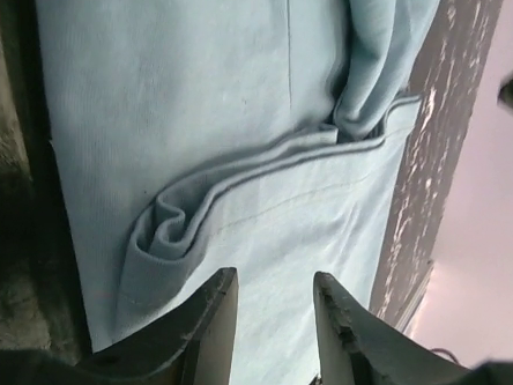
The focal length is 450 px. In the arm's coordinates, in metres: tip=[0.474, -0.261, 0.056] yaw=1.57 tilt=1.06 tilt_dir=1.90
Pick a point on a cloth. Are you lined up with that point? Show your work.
Cloth: pixel (225, 74)
Where the gripper would land, going straight down: (211, 253)
Gap right in the picture: about 0.020 m
Gap up in the picture: about 0.057 m
Picture right, in the arm's axes = (cos(yaw), sin(yaw)) = (cos(1.57), sin(1.57)) = (0.001, 1.000)
Picture up, in the arm's axes = (-sin(yaw), cos(yaw)) = (-1.000, 0.001)
Move = gap right * picture right + gap up * picture up = 0.020 * (0.001, 1.000) + 0.057 * (-1.000, 0.001) = (-0.057, 0.020) m
Target = tip + move = (0.474, -0.261) + (-0.057, 0.020) = (0.417, -0.241) m
Distance to move = sqrt((-0.057)^2 + 0.020^2) = 0.060 m
Lined up (within 0.02 m)? 0.060 >= 0.02, so no
